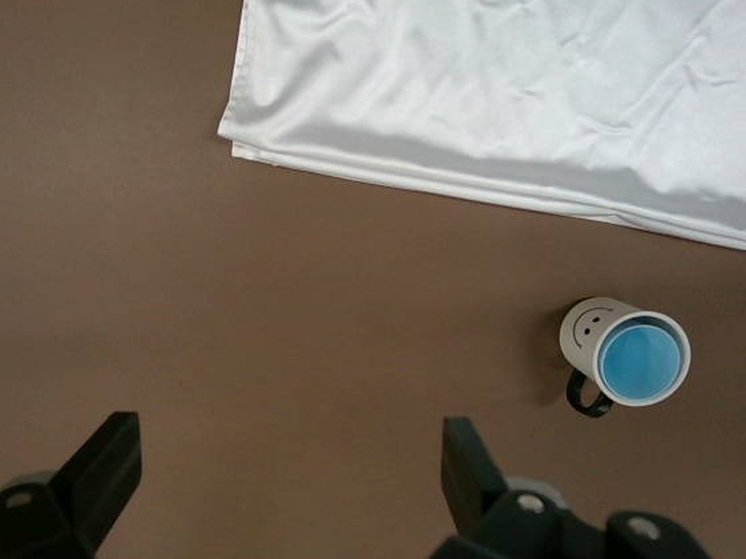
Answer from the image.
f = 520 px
jaw tips to the mug forward along the approach axis: 33.7 cm
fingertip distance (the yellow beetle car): yellow beetle car not visible
